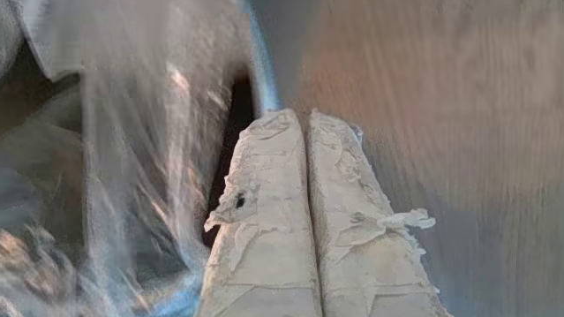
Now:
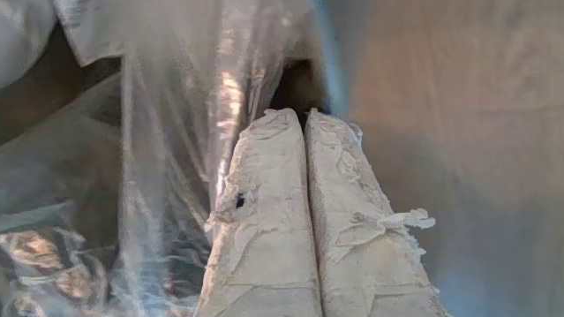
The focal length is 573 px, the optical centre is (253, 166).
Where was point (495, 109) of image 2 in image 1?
[450, 113]
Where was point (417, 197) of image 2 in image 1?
hidden
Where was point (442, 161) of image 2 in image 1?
[404, 165]
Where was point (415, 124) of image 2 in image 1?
[376, 131]
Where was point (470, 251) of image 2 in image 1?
[437, 252]
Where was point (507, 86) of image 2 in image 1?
[460, 91]
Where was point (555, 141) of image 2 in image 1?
[508, 142]
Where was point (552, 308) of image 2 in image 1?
[518, 305]
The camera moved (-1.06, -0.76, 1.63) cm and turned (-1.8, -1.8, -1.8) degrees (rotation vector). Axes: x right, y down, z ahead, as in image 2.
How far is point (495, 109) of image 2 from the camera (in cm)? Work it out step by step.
In image 1: (450, 113)
Lens distortion: small
Corrected for the turn = (450, 113) rotated by (1.8, 1.8, 1.8) degrees = (473, 101)
Shift in x = 473 - 495 = -22 px
Pixels from centre = 473 - 253 = 220 px
Depth = (focal length * move right - pixels from centre * move ahead) / shift = (573 * (-1.06) - 220 * 1.63) / (-22) = (-607.38 - 358.6) / (-22) = -965.98 / (-22) = 43.9 cm
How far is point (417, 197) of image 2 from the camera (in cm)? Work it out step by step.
In image 1: hidden, so can't triangulate
Depth by eye ~ 52.7 cm
